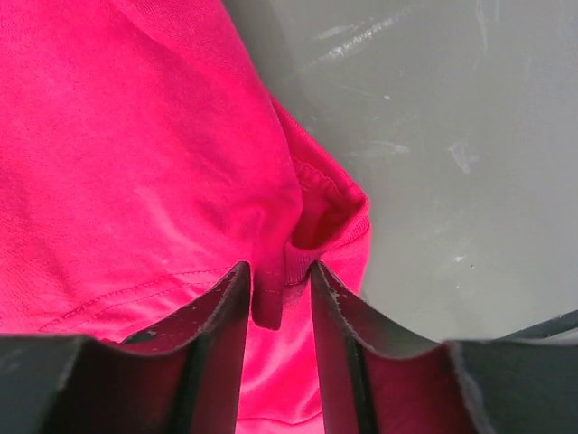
Depth-wise, which is further back, the surface at (517,186) or the surface at (174,103)?
That's the surface at (517,186).
How far do you reckon the surface at (398,111) is from the surface at (174,103), in cm?
Around 8.8 cm, point to point.
Is the surface at (510,211) set back farther from the camera than the surface at (398,111)? Return a boolean.
true
Using depth, how far is the surface at (353,279) from the surface at (517,186), in cm?
They're about 8.7 cm apart.
What distance is there between the surface at (185,266) and the surface at (510,211), in cm?
They're about 15.4 cm apart.
What's the camera depth reading for the surface at (353,279), in cm?
Close to 16.1 cm.
